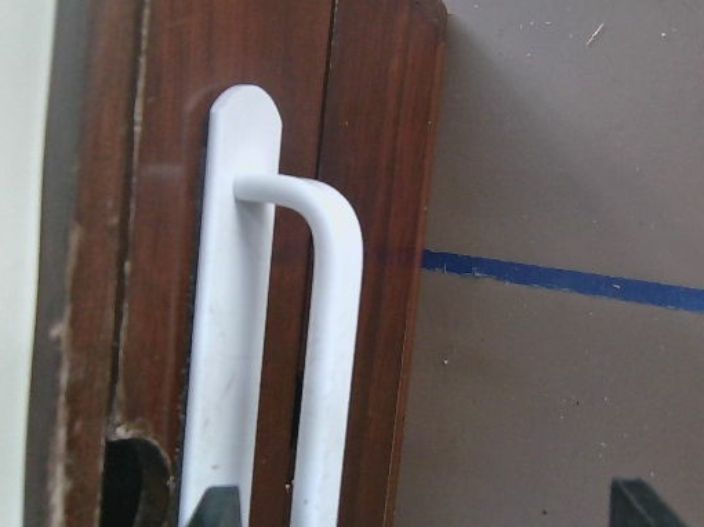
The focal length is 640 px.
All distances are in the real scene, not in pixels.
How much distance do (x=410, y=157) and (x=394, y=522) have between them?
18.2 centimetres

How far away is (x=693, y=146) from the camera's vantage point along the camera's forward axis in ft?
0.857

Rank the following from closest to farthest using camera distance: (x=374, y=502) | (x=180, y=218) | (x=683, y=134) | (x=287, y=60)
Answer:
(x=180, y=218) < (x=287, y=60) < (x=683, y=134) < (x=374, y=502)

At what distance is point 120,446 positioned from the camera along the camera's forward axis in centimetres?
14.2

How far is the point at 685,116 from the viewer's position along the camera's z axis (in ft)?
0.860

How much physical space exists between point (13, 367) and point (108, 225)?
0.105ft

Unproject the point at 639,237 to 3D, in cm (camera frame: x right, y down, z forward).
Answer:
(12.3, -1.1, 27.1)

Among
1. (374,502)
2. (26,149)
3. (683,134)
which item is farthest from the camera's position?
(374,502)

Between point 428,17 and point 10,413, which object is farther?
point 428,17

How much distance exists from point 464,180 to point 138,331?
0.199m

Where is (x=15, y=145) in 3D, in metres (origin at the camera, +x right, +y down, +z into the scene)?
(-0.061, -0.021, 0.118)

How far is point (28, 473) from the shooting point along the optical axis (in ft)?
0.415

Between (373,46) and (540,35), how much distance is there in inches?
3.96

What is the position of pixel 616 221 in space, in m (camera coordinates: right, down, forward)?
(0.115, -0.018, 0.275)

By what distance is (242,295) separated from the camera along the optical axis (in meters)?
0.165

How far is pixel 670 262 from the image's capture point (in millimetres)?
266

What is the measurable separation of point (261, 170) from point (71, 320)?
0.060 m

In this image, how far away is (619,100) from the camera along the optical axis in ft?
0.897

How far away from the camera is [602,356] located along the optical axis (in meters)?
0.278

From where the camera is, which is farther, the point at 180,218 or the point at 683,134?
the point at 683,134

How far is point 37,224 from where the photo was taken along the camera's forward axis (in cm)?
12.2

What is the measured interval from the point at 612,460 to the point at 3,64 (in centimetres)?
26.8

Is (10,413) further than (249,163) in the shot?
No
